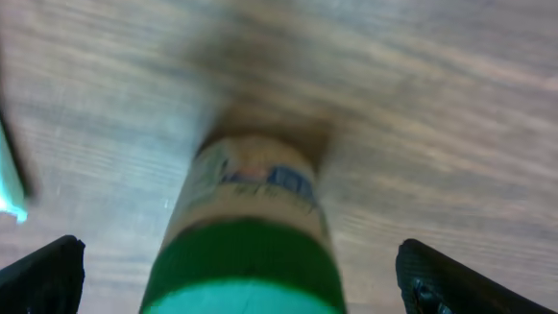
### What's the distance from the claw tips to the green-lidded jar at <245, 260>?
Roughly 1 centimeter.

